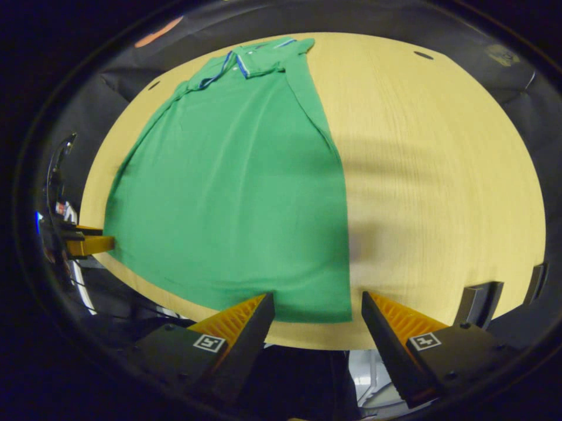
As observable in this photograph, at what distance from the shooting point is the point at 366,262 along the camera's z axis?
13.6 centimetres

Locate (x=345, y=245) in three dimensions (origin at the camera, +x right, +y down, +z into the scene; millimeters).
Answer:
(52, 33, 143)

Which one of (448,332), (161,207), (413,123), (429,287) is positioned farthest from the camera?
(161,207)

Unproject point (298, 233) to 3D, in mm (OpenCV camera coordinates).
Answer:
(14, 21, 154)

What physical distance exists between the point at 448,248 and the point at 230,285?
20.7 centimetres

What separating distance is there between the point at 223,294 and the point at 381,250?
0.506ft

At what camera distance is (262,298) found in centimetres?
13.5

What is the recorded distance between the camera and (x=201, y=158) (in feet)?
0.644

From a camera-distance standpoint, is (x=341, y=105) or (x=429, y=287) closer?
(x=429, y=287)

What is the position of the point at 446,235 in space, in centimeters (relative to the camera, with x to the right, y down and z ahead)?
(14.6, 2.5, 11.8)

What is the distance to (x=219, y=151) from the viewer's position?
192mm

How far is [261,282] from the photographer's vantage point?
0.154 metres

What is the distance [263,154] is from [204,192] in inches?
2.94

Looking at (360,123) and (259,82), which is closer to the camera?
(360,123)

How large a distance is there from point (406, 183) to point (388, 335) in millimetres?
141

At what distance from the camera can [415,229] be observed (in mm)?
129

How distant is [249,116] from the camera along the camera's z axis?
194 millimetres

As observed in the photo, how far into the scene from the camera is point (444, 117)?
0.461 ft

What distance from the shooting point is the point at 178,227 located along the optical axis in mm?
188

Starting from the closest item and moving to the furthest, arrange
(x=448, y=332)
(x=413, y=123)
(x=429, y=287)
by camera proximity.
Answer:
(x=448, y=332)
(x=429, y=287)
(x=413, y=123)

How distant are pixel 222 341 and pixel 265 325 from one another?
5.8cm

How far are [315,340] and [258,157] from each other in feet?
0.677

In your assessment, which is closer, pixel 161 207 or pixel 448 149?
pixel 448 149
